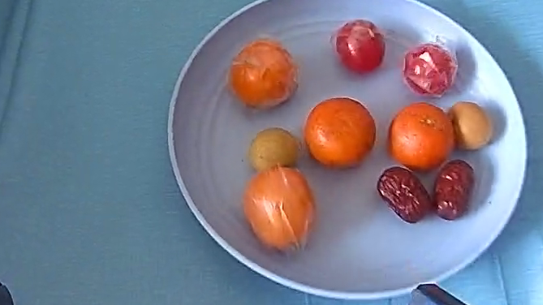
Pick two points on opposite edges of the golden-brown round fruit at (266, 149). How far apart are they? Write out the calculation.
True size ≈ 2.7 cm
Endpoints: (248, 152), (297, 144)
Apparent size = √((297 − 248)² + (152 − 144)²) = 50 px
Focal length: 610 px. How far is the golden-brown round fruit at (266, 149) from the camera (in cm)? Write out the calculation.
Distance from the camera = focal length × true size / apparent size = 610 × 2.7 / 50 = 32.9 cm
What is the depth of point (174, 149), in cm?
31.2
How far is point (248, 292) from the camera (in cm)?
29.4
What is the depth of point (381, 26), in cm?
35.8
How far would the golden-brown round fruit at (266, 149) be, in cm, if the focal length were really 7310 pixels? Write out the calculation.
Distance from the camera = focal length × true size / apparent size = 7310 × 2.7 / 50 = 394.7 cm
